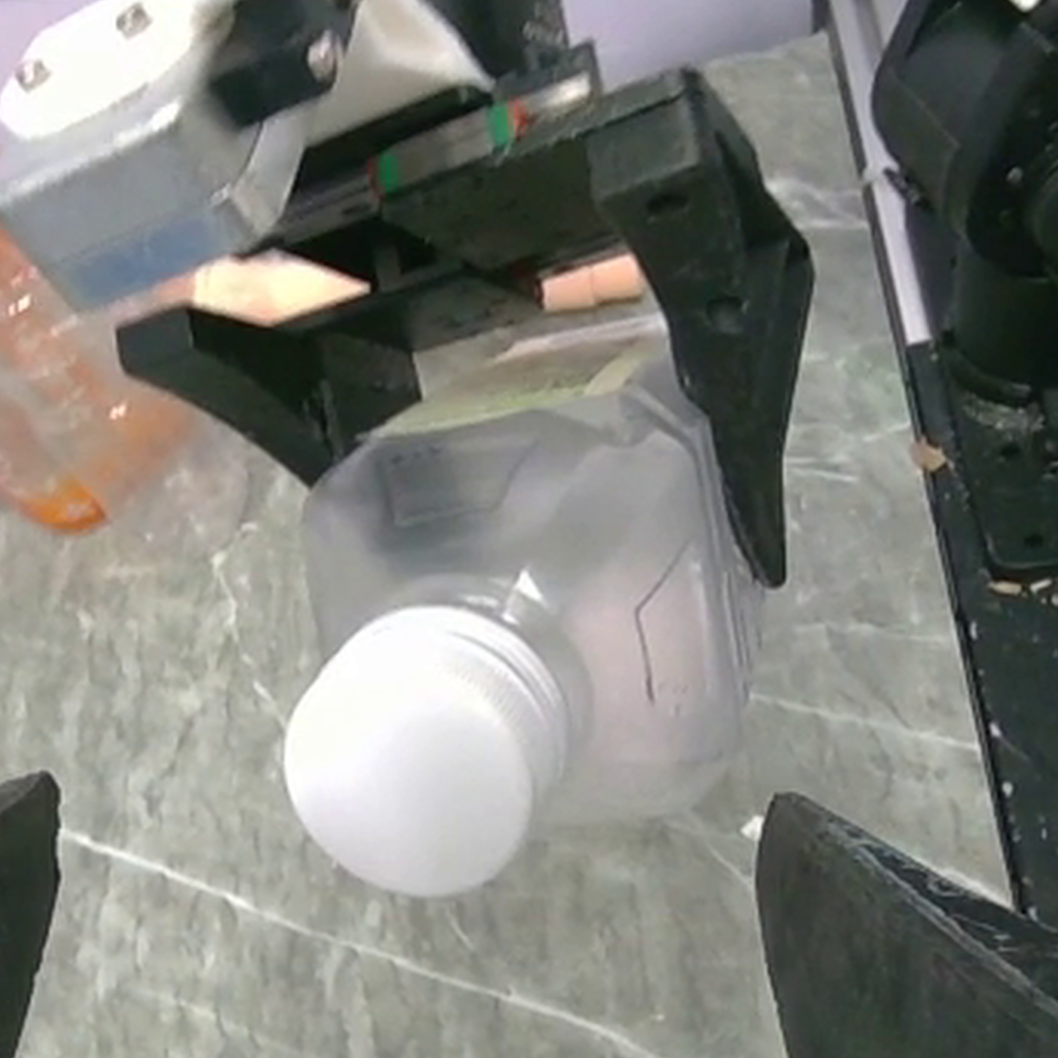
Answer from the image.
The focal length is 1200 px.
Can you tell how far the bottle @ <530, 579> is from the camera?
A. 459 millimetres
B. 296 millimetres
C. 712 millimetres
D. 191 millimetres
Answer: D. 191 millimetres
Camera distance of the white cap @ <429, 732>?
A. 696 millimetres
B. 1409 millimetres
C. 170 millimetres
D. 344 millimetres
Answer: C. 170 millimetres
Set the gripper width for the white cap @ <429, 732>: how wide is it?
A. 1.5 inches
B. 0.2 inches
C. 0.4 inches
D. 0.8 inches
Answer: A. 1.5 inches
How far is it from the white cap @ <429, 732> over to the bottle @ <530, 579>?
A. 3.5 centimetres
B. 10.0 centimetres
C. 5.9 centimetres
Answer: A. 3.5 centimetres
